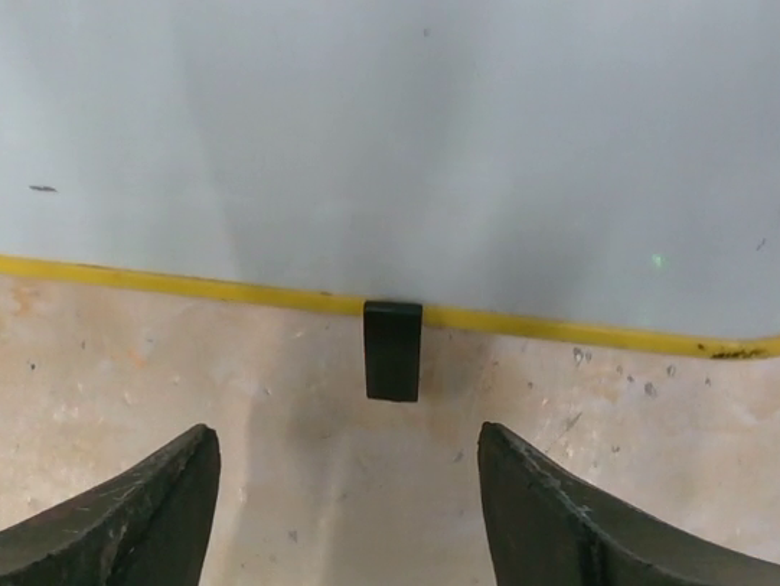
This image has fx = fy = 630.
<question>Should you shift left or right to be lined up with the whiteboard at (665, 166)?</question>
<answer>right</answer>
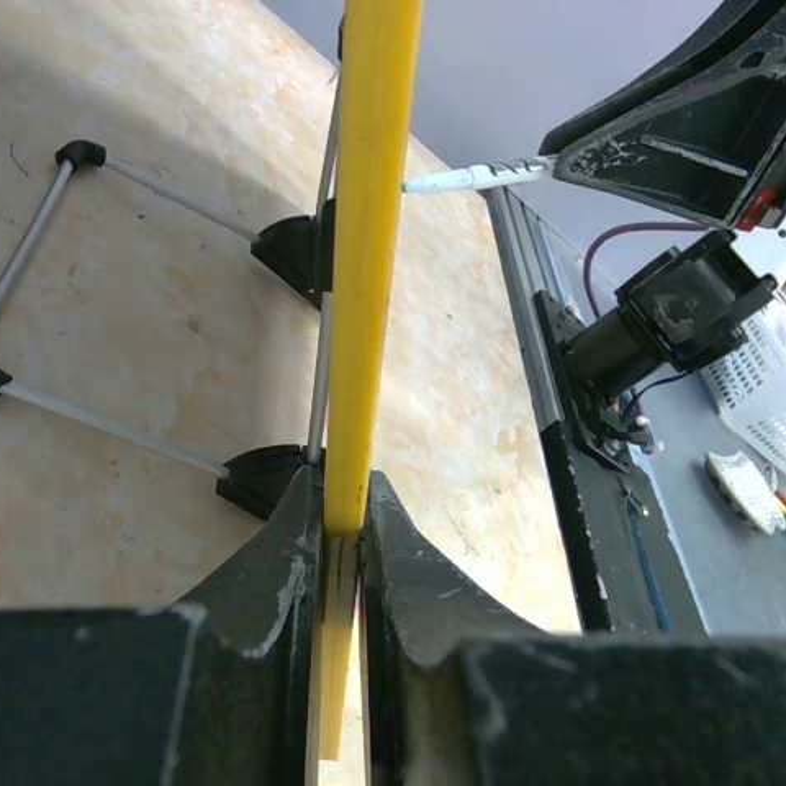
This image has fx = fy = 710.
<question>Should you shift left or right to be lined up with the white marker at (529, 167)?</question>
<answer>right</answer>
